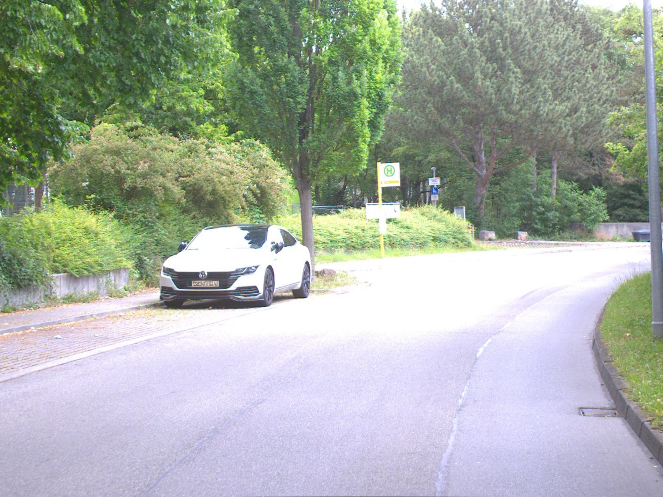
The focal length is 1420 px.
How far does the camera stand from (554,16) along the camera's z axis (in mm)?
72439

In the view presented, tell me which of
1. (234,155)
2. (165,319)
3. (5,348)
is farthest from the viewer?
(234,155)

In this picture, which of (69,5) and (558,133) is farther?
(558,133)

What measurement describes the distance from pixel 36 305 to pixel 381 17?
11.2m

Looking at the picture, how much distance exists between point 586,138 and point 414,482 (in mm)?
64180

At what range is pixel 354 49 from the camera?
99.0 feet

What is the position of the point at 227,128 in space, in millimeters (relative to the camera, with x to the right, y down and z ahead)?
(-3167, -3659, 43420)

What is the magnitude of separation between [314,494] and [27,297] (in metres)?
15.2

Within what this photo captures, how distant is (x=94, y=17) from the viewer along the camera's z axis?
1896cm

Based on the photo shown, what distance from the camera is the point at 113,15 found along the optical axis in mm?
20655

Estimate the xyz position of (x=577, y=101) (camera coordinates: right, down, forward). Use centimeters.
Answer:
(1217, -723, 7009)

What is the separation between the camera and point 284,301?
2516 centimetres

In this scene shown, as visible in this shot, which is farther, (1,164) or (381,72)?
(381,72)

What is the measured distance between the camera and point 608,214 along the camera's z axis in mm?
77452

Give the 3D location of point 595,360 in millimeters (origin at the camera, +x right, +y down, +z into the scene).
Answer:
(2955, 1239, 15842)

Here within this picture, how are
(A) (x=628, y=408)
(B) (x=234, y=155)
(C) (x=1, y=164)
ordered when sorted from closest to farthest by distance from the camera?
(A) (x=628, y=408) → (C) (x=1, y=164) → (B) (x=234, y=155)

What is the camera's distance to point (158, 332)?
61.8ft

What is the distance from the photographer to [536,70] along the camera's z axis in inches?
2812

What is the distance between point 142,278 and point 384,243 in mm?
25656

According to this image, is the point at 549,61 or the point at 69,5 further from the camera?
the point at 549,61

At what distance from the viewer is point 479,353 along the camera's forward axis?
16451 millimetres

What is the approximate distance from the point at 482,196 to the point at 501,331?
56.9m

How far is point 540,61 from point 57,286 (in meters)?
51.5
